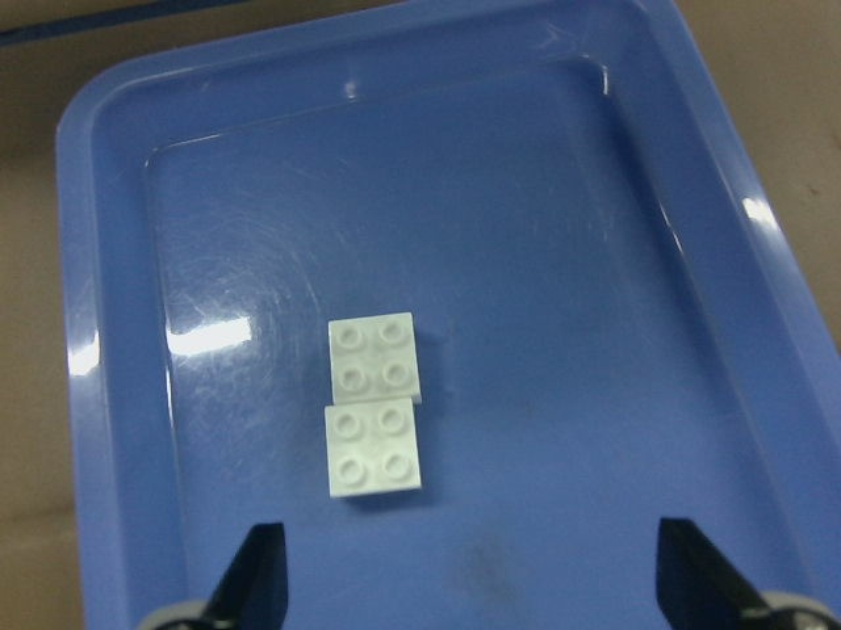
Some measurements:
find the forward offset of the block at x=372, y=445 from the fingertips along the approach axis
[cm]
6.0 centimeters
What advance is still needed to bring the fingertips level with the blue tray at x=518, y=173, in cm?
12.6 centimeters
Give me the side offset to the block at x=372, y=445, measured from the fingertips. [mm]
30 millimeters to the left
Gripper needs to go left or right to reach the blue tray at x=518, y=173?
Right
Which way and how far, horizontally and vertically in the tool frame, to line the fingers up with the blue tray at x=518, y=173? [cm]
3.0 centimeters to the right, then 10.8 centimeters up
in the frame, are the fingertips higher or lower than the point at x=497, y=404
Lower
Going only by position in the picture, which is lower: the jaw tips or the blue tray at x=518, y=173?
The jaw tips
